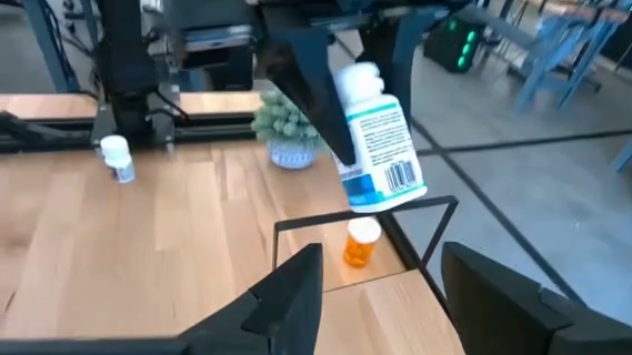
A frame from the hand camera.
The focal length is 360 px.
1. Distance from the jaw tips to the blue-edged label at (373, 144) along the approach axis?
~10.5 cm.
